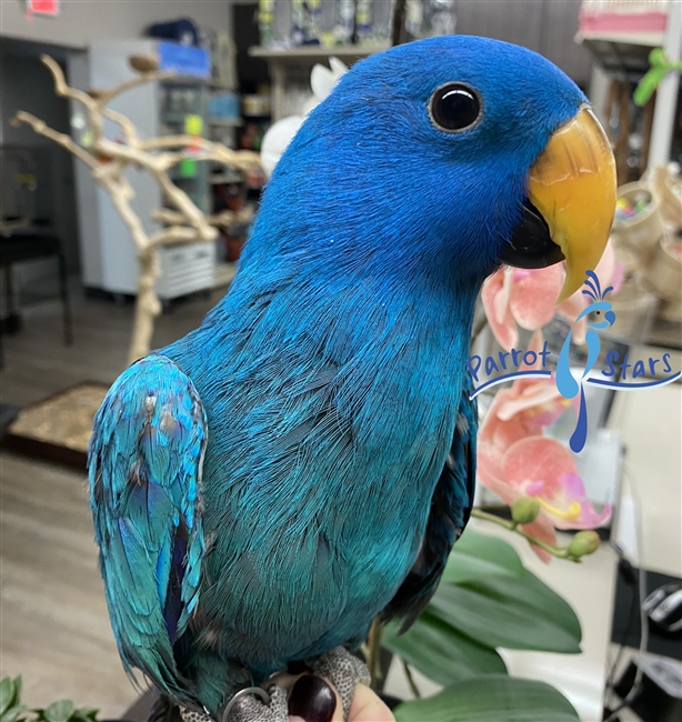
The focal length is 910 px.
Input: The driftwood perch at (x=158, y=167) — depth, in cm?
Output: 259.4
